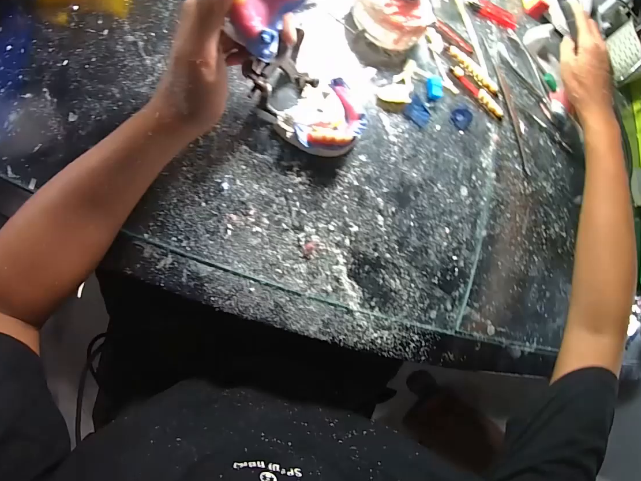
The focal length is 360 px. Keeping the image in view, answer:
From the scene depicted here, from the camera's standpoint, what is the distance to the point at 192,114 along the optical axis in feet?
0.650

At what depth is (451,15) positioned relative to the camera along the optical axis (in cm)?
33.8

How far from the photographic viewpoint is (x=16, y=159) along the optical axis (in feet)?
0.720

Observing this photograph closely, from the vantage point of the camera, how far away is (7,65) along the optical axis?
8.30 inches

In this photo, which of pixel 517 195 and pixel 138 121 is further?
pixel 517 195

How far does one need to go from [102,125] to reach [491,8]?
465 mm

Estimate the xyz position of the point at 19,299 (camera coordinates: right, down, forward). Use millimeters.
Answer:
(-203, 51, 179)

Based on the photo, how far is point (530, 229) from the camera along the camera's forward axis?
351mm

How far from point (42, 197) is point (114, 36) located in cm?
17.3

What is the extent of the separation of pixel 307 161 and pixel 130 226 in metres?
0.153

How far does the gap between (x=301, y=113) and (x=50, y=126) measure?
0.723 ft

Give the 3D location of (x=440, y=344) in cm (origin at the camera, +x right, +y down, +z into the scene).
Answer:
(11.8, 10.0, 31.9)

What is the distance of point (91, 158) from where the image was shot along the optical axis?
0.192 metres

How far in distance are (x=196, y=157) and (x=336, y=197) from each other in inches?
4.66

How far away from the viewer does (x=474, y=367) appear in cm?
32.9

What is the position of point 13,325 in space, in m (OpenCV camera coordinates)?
(-0.212, 0.072, 0.179)

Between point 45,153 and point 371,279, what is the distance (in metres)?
0.301

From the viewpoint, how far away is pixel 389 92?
30.9 cm

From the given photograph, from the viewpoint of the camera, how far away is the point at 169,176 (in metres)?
0.257
